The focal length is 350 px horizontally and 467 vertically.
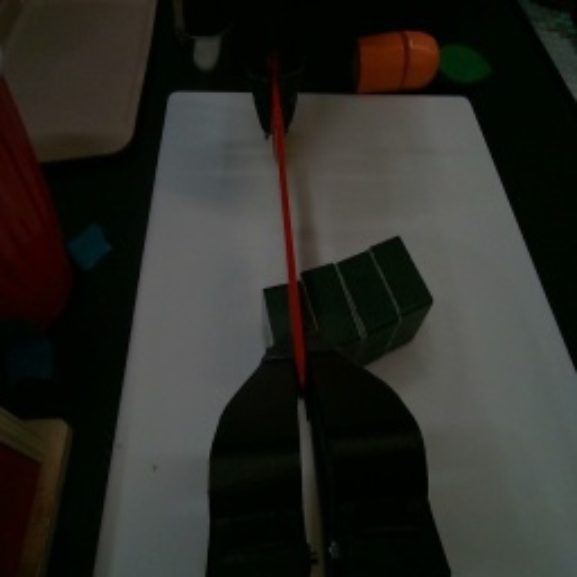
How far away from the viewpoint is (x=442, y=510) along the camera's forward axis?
14.8 cm

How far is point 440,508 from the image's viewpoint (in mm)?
148

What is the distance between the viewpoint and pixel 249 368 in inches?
6.56

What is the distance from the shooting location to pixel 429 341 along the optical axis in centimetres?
17.8

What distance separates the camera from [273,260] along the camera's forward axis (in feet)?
0.64
